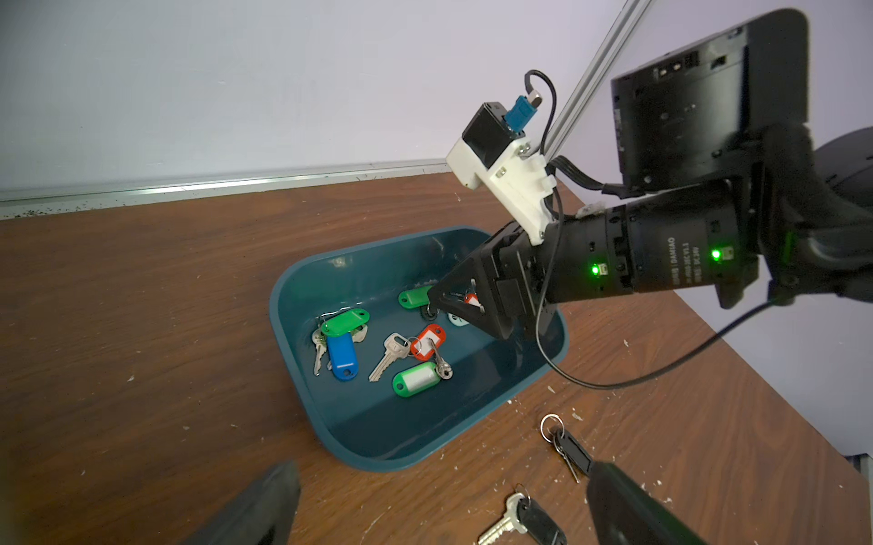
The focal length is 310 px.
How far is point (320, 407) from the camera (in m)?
0.25
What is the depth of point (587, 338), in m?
0.41
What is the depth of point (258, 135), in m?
0.36
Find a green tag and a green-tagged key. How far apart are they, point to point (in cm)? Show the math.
Green tag: pixel (416, 379), depth ≈ 28.1 cm
Green-tagged key: pixel (353, 319), depth ≈ 29.4 cm
Difference in the image plane ≈ 8.0 cm
Depth difference = 29.4 - 28.1 = 1.3 cm
Total distance = √(difference in the image plane² + depth difference²) = √(8.0² + 1.3²) = 8.1 cm
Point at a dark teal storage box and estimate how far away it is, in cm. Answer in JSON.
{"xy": [380, 430], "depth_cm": 25.3}
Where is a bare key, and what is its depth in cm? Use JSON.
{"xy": [507, 523], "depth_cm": 24.6}
